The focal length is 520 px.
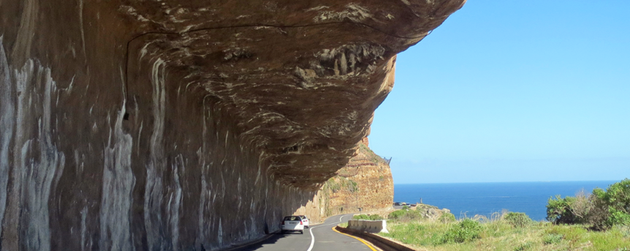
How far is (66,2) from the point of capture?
8.01 m

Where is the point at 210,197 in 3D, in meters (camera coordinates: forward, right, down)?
(17.98, -3.60, 2.50)

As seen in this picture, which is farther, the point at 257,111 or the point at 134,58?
the point at 257,111

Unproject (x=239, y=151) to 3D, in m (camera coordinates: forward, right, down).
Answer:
(23.55, -3.42, 1.19)

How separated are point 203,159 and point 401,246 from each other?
675 cm

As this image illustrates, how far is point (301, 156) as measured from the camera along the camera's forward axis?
3207 cm

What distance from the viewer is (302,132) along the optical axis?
973 inches

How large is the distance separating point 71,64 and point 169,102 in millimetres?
4992

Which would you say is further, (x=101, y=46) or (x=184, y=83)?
(x=184, y=83)

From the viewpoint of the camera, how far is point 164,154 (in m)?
13.0

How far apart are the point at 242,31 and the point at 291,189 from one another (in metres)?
40.5

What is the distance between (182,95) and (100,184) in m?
5.19

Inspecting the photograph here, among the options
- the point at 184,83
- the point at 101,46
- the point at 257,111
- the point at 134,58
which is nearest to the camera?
the point at 101,46

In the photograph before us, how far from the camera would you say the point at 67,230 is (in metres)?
8.32

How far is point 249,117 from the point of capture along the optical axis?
20.9m

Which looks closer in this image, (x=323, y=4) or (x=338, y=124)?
(x=323, y=4)

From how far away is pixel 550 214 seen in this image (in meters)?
20.8

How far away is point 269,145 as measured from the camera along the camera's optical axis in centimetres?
2829

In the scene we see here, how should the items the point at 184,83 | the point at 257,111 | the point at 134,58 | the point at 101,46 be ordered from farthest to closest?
1. the point at 257,111
2. the point at 184,83
3. the point at 134,58
4. the point at 101,46

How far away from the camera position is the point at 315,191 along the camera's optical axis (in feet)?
215

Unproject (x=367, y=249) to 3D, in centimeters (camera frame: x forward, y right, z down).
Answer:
(1855, 184, 437)

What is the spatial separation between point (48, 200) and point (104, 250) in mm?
2351

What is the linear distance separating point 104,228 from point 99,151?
151 cm
